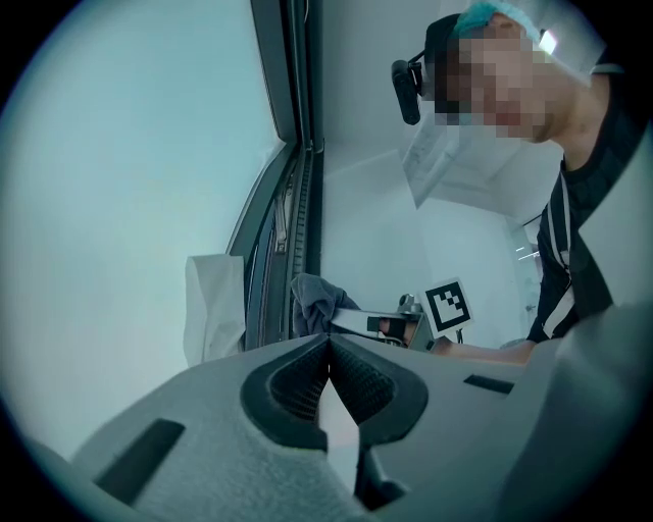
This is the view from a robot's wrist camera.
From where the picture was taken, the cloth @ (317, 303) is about 8 inches away.
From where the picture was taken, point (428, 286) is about 7 inches away.
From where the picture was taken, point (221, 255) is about 9 inches away.
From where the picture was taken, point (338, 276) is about 12 inches away.
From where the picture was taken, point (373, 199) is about 15 inches away.
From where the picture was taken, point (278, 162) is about 13 inches away.
